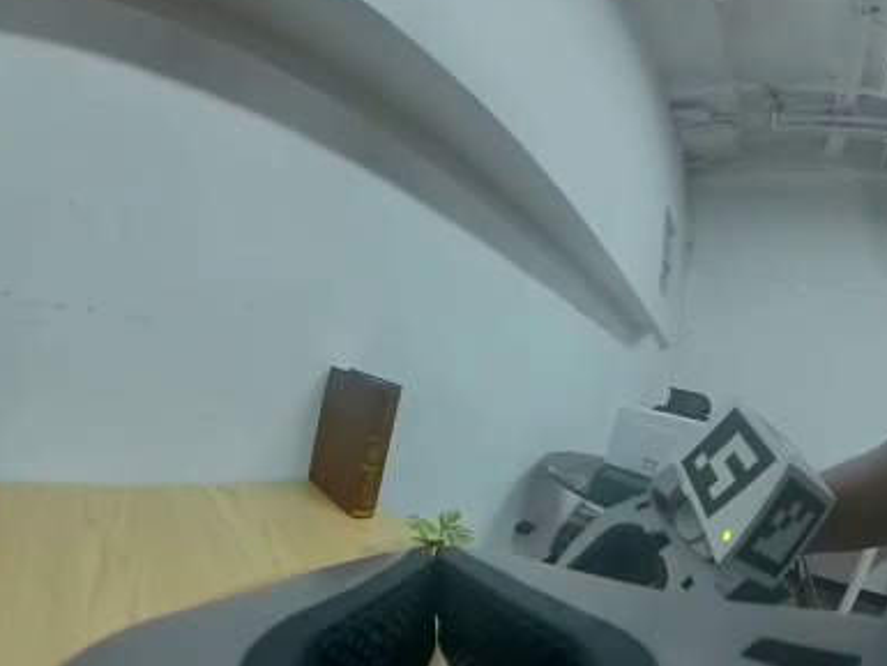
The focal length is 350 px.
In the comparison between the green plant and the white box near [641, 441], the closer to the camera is the green plant.
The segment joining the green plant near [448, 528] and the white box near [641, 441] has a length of 82 cm.
